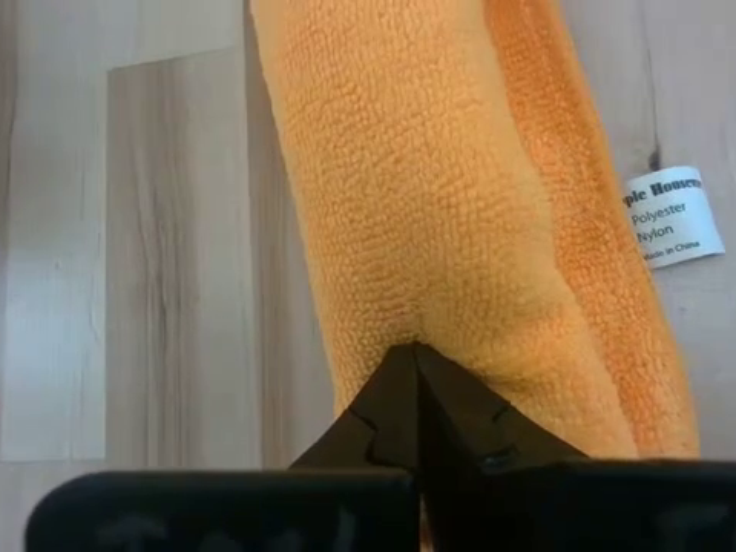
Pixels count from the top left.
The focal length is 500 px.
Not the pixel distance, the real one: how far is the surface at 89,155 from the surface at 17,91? approx. 30mm
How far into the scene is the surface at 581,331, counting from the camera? approx. 95mm
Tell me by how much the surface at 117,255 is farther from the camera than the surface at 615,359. approx. 26mm
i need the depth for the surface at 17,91 approx. 133mm
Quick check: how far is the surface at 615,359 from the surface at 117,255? approx. 116mm
